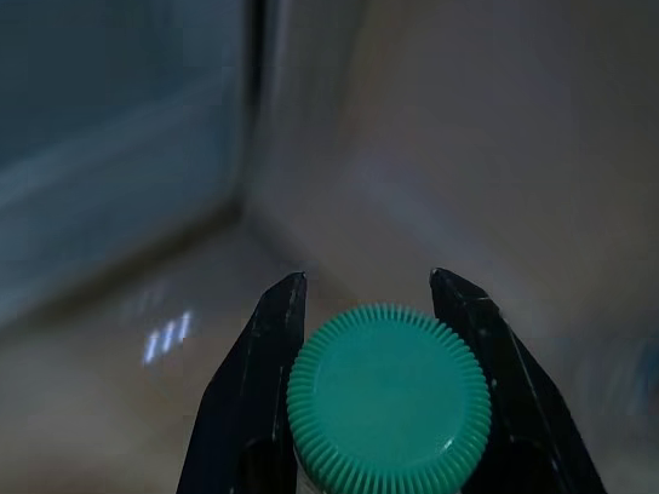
closer to viewer the spot at pixel (259, 45) vs the green ribbed cap seen at (388, 411) = the green ribbed cap seen at (388, 411)
range to the spot at pixel (170, 262) = 80.2 cm
Euclidean the spot at pixel (259, 340)–the green ribbed cap seen at (388, 411) = 2.6 cm
lens-to-spot at pixel (430, 428) distance = 6.7 cm
the spot at pixel (259, 340) depth (from camera) = 8.4 cm
estimated depth of the spot at pixel (584, 452) = 6.7 cm
the spot at pixel (238, 425) depth value = 7.1 cm
camera range to the spot at pixel (200, 448) = 6.8 cm
